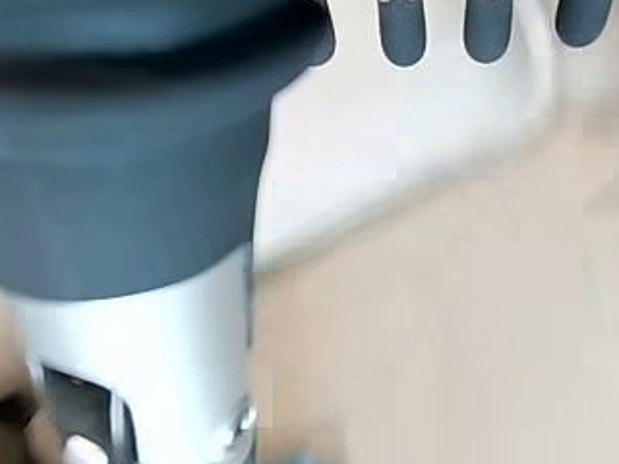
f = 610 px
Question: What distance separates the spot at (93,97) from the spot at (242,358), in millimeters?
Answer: 48 millimeters

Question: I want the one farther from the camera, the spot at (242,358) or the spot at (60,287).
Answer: the spot at (242,358)

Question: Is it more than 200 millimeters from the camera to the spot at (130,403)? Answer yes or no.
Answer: no

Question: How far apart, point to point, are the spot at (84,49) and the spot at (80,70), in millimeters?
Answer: 2 millimeters

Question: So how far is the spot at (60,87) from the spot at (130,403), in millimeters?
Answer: 45 millimeters

